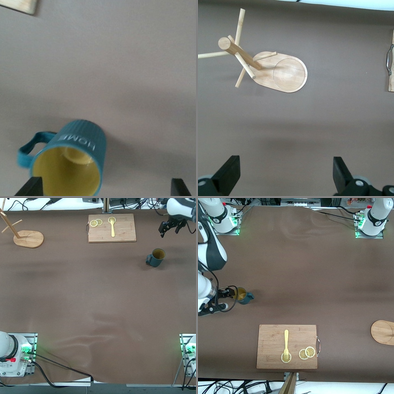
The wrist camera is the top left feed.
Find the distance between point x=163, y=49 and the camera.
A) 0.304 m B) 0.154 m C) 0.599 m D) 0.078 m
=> A
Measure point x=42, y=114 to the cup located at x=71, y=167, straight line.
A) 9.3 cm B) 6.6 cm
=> A
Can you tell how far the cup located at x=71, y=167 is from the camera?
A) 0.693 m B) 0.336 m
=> B
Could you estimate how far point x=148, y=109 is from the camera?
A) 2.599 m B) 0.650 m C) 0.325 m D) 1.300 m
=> C
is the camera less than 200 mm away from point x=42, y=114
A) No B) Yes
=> A
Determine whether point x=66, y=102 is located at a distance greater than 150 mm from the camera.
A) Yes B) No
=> A
